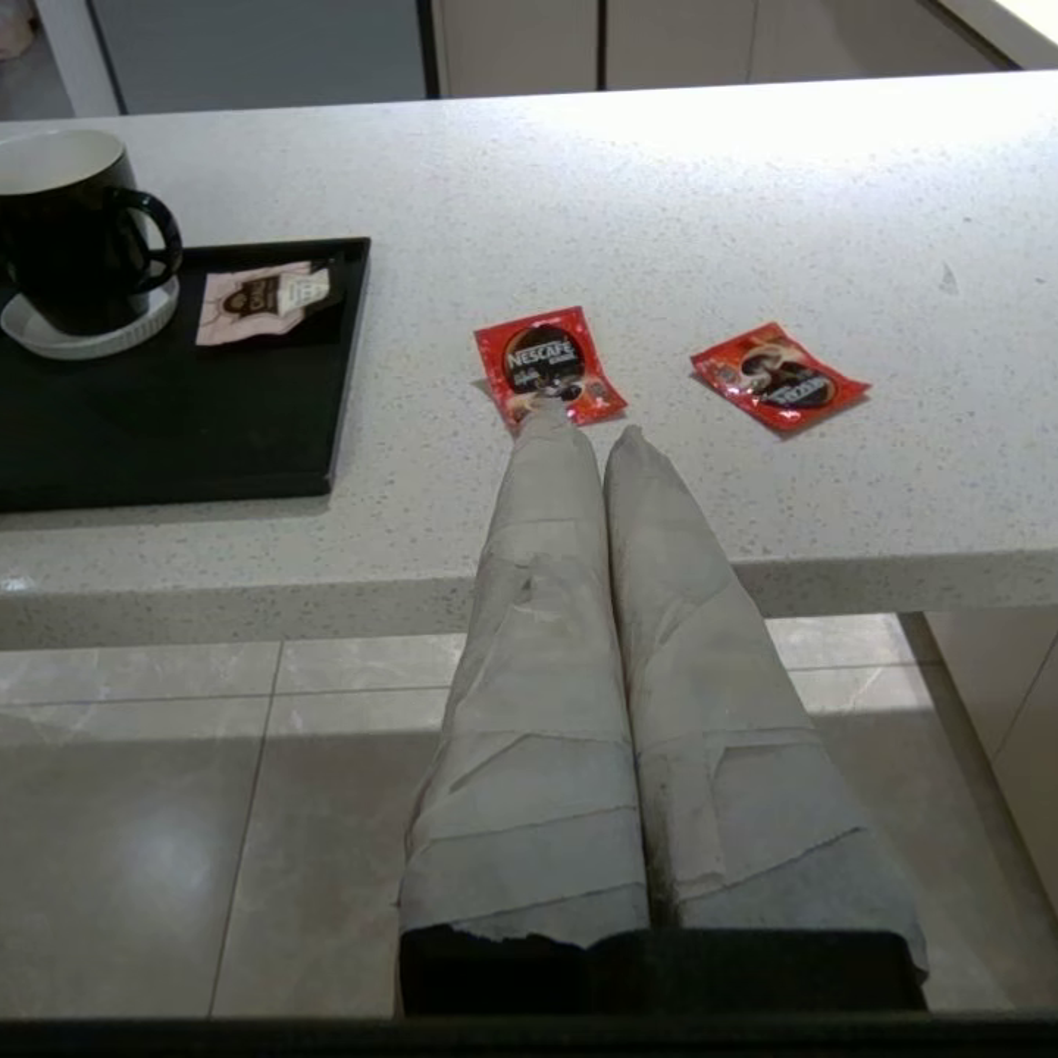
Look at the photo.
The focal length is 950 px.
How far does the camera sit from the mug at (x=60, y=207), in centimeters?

Its depth is about 50.3 cm.

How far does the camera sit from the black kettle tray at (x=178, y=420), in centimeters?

Its depth is about 50.8 cm.

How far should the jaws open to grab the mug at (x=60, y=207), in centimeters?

It's about 8.7 cm across.

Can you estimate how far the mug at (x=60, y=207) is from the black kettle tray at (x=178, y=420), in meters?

~0.130 m

